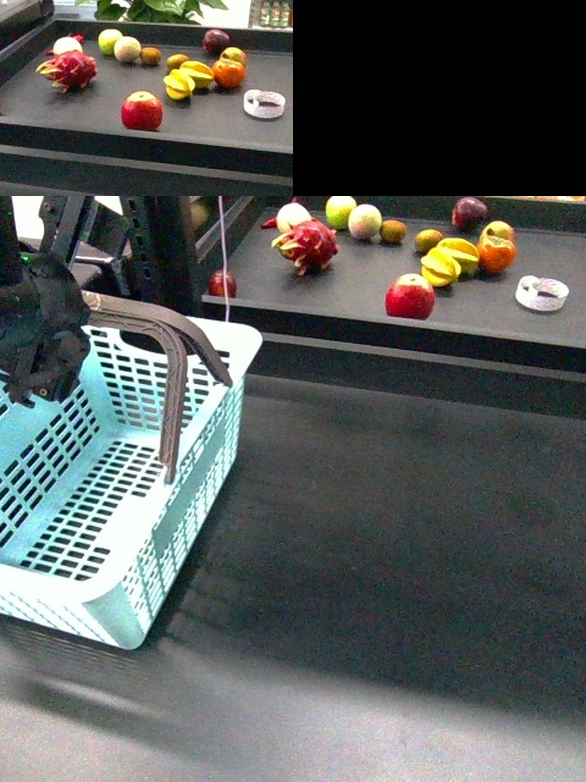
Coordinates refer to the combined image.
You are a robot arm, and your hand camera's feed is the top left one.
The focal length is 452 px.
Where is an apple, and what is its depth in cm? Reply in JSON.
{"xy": [142, 112], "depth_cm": 99.8}
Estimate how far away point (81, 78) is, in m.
1.204
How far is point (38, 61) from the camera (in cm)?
140.3
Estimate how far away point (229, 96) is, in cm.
119.1
